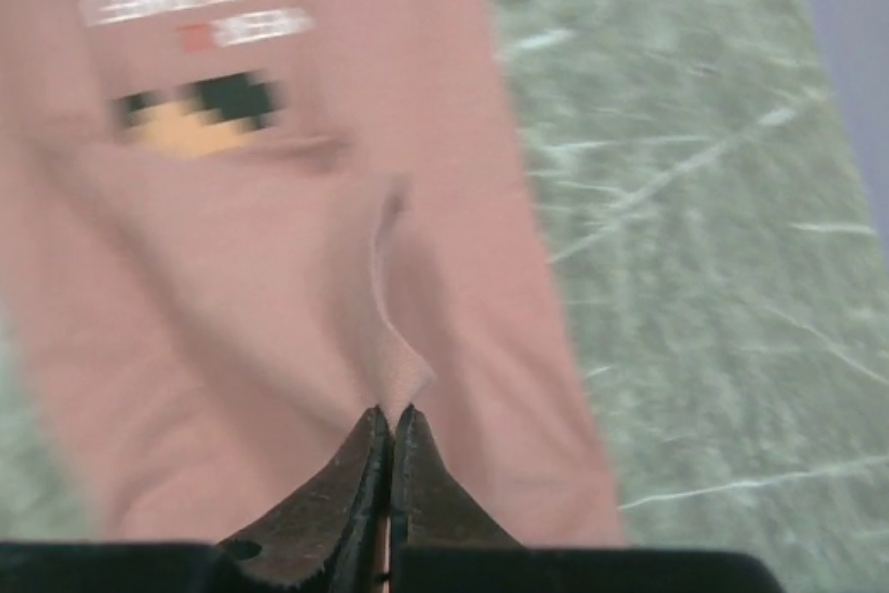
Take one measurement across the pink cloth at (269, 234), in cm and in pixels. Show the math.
Physical size ≈ 25.0 cm
Opposite edges: (4, 304), (521, 169)
Apparent size = √((521 − 4)² + (304 − 169)²) = 534 px
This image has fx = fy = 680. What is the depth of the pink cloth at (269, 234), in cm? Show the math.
Depth = focal length × physical size / apparent size = 680 × 25.0 / 534 = 31.8 cm
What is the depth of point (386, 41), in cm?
33.2
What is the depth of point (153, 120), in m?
0.304
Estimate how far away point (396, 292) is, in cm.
32.8
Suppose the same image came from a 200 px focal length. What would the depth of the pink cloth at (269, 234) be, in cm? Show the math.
Depth = focal length × physical size / apparent size = 200 × 25.0 / 534 = 9.4 cm
